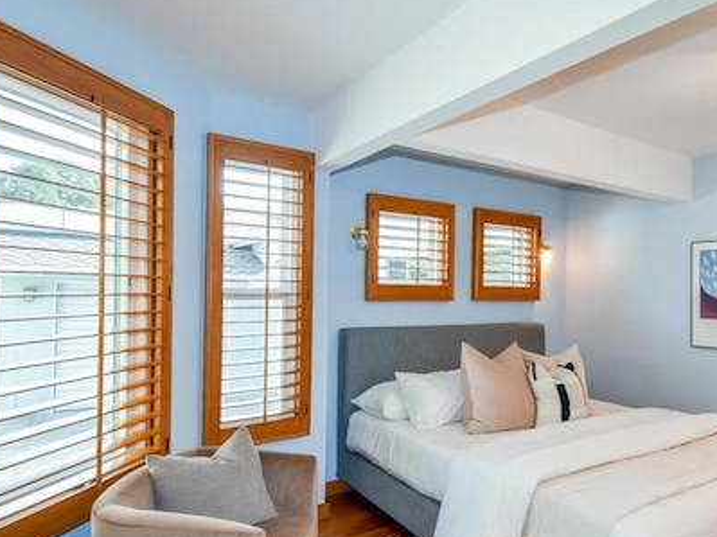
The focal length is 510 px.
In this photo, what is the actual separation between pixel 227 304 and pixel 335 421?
124 cm

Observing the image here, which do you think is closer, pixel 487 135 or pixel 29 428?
pixel 29 428

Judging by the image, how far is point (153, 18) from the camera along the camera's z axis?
2.24 m

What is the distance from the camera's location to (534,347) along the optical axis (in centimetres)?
437

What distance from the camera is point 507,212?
175 inches

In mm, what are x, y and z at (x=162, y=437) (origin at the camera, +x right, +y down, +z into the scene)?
(-907, 810, 2573)

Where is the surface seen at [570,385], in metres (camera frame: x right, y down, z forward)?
(1.41, 0.77, 3.16)

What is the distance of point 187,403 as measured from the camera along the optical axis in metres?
2.80

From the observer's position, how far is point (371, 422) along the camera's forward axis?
10.8ft

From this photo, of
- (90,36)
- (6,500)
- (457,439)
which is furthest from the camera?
(457,439)

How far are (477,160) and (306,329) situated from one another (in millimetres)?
1433

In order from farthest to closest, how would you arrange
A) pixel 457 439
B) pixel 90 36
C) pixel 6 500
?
pixel 457 439 > pixel 90 36 > pixel 6 500

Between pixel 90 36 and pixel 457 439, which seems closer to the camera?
pixel 90 36

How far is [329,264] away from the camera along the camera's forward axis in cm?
367

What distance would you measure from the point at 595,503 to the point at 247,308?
2051mm

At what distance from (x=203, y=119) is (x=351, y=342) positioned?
1.67 m

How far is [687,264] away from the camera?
12.3 feet

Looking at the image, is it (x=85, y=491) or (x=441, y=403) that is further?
(x=441, y=403)

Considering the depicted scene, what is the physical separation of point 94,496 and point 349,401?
1.67 meters

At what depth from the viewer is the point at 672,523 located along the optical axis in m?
1.69

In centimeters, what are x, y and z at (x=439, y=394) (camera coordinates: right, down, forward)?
(52, 80, 314)

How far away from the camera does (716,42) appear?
1.98m

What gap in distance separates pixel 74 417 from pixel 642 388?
4.04m
